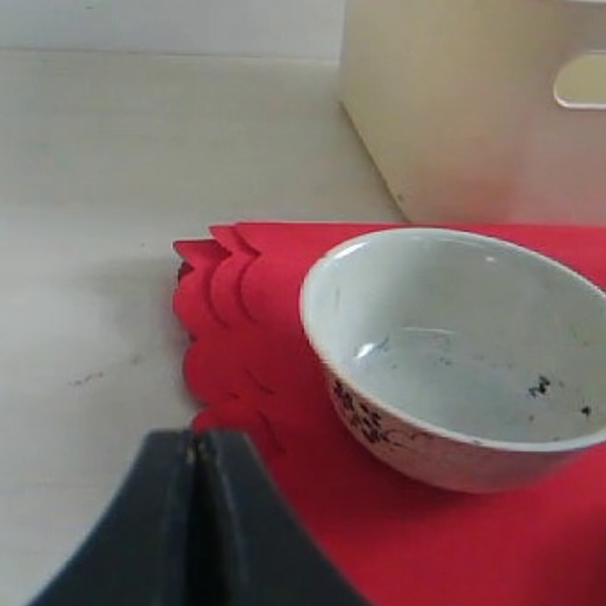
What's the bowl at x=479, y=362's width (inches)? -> It's about 4.4 in across.
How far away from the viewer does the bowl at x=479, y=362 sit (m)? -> The depth is 0.370 m.
